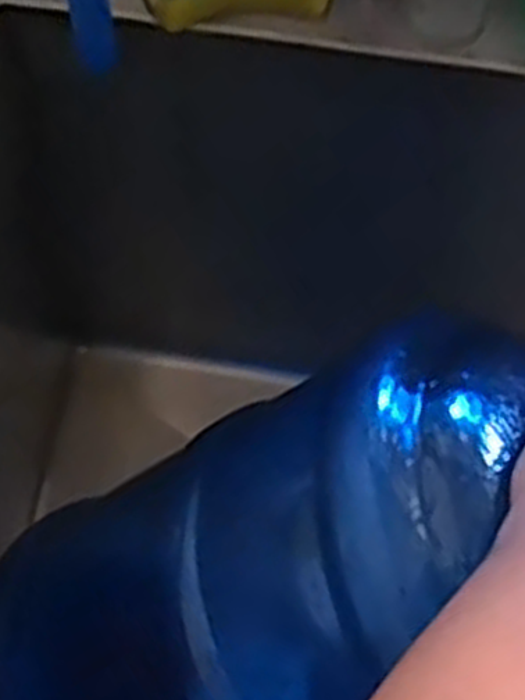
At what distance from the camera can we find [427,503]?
0.457 m

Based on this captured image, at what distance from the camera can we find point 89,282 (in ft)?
2.783

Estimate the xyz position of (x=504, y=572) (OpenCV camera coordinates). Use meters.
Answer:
(0.083, 0.077, 0.368)

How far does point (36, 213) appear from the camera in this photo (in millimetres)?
786

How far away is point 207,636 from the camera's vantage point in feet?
1.671

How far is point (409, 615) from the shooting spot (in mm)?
433

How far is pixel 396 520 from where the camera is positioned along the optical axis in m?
0.455

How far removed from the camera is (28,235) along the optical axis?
2.620 feet

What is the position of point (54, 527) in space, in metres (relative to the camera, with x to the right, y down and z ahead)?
(-0.141, 0.120, 0.708)

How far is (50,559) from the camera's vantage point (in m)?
0.698

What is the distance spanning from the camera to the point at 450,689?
29.4 centimetres

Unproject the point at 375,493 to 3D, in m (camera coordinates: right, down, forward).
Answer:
(0.049, 0.063, 0.461)
